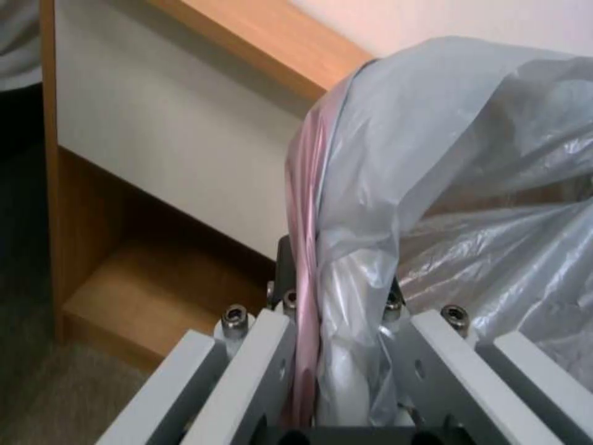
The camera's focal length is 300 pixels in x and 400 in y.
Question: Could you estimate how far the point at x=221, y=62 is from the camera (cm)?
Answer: 26.8 centimeters

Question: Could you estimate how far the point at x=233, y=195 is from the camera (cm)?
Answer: 33.1 centimeters

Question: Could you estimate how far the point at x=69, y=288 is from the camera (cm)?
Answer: 45.0 centimeters

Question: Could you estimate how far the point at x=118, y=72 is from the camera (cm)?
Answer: 29.0 centimeters

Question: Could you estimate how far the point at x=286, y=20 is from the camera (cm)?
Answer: 39.2 centimeters

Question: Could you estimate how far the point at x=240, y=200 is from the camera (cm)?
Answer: 33.3 centimeters

